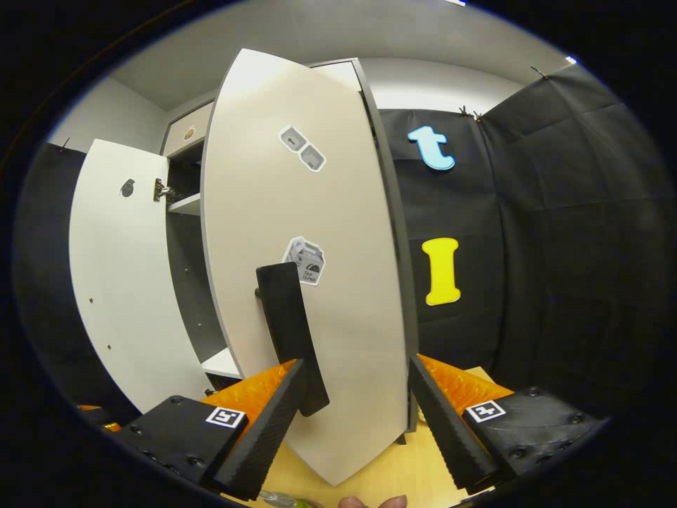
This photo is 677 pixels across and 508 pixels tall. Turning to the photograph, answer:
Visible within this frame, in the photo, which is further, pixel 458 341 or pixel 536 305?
pixel 458 341

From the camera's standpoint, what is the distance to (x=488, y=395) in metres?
0.068

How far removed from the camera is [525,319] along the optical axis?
0.727m

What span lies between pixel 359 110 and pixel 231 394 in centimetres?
43.2

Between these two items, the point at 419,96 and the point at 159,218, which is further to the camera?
the point at 419,96

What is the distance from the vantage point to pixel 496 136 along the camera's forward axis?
776mm

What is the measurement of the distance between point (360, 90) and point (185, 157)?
458mm

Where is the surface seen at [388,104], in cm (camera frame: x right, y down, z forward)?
(26.2, -93.8, 96.5)

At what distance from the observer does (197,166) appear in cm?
53.3

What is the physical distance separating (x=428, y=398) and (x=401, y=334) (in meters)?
0.241

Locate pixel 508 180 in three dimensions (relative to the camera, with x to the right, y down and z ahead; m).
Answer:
(0.774, -0.395, 0.776)

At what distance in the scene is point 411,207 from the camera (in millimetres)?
897

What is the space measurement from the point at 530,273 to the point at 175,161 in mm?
1331

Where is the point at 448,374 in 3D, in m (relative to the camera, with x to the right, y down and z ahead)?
(0.060, 0.076, 0.098)

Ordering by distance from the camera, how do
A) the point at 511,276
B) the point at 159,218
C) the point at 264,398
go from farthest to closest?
the point at 511,276
the point at 159,218
the point at 264,398

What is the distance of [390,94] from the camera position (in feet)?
3.201

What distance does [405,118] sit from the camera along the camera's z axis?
921mm

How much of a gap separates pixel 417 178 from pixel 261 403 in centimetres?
100.9

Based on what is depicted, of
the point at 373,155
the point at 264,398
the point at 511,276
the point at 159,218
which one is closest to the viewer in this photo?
the point at 264,398

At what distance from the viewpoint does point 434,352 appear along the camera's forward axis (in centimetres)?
90.3

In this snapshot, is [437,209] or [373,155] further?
[437,209]

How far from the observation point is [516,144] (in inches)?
25.99

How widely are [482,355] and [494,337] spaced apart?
0.126 m
